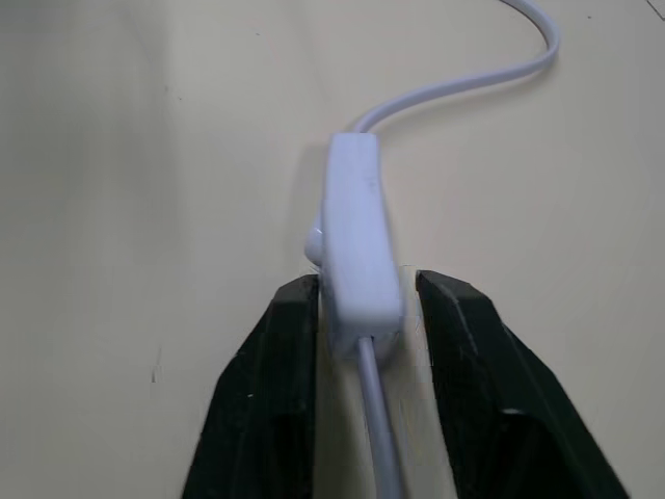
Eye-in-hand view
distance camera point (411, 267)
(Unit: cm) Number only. 12.0
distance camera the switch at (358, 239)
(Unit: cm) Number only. 9.1
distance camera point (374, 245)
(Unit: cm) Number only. 9.0
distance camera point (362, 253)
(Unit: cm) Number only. 8.8
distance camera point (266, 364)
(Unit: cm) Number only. 6.9
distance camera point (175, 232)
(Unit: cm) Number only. 12.2
